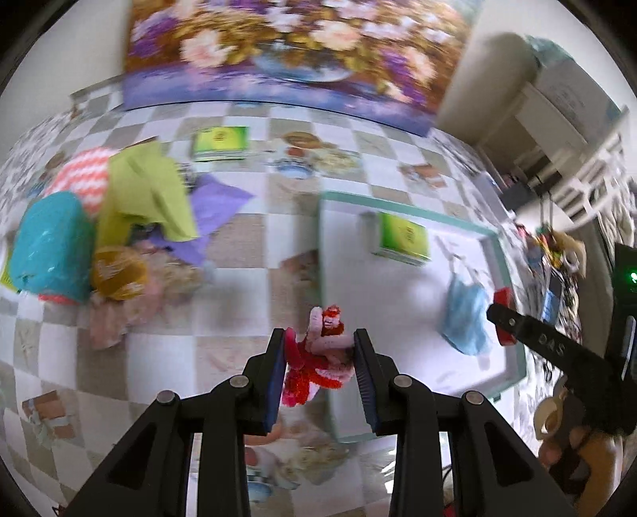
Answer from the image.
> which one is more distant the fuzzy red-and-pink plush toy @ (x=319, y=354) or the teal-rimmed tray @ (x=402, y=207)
teal-rimmed tray
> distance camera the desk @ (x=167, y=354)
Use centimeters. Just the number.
17.1
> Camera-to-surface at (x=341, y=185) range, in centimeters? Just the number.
29.2
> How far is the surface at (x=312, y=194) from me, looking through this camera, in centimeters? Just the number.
27.4
